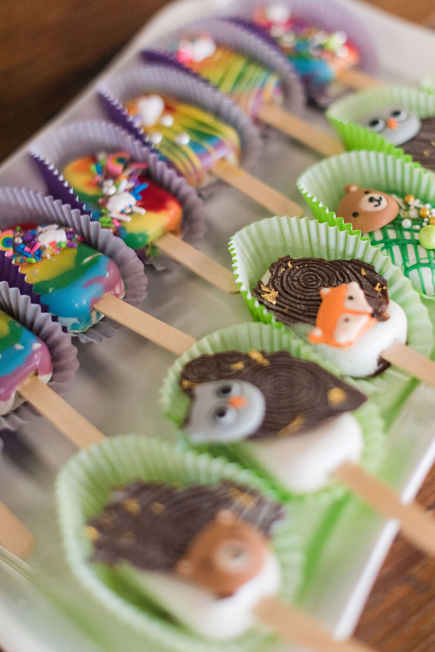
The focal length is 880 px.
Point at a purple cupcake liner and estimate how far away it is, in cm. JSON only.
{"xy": [112, 142], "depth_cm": 50.2}
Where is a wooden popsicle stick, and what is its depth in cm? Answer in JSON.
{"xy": [144, 324], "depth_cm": 42.8}
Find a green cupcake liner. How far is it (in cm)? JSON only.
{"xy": [239, 449], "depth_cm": 37.7}
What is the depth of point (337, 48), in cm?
55.2
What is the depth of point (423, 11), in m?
0.626
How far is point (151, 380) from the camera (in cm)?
43.4
